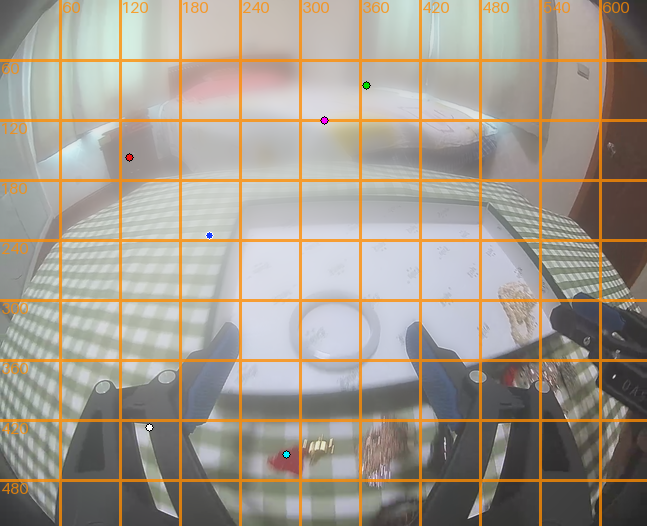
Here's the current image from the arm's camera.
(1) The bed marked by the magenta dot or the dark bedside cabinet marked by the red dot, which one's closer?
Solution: The bed is in front.
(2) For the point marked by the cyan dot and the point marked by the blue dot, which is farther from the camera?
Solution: The farther one is the point marked by the blue dot.
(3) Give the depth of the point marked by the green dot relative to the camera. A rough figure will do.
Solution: Around 166 centimetres.
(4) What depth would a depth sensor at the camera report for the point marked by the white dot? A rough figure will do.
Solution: 4 centimetres, roughly.
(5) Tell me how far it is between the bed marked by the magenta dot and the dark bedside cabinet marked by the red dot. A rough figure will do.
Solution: About 181 centimetres, straight-line.
